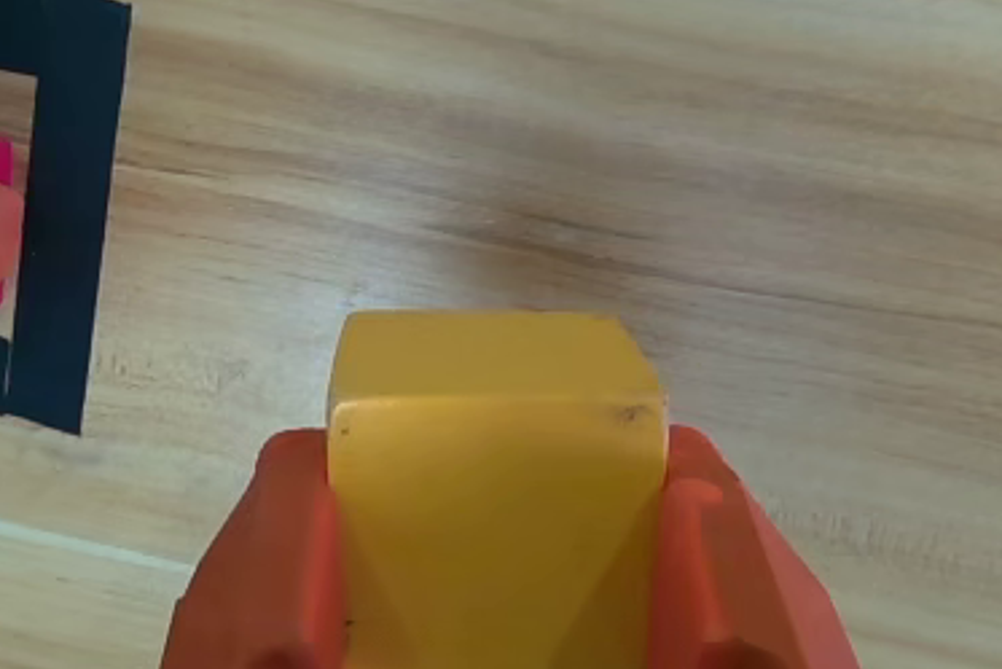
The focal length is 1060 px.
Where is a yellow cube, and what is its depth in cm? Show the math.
Position in the image: (492, 436)
Edges: (339, 507), (656, 507)
Size in the image = 656 - 339 = 317 px
Real size ≈ 4.0 cm
Depth = focal length × real size / size in the image = 1060 × 4.0 / 317 = 13.4 cm
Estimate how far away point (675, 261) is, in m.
0.236
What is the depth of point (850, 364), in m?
0.239
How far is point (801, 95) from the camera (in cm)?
22.4
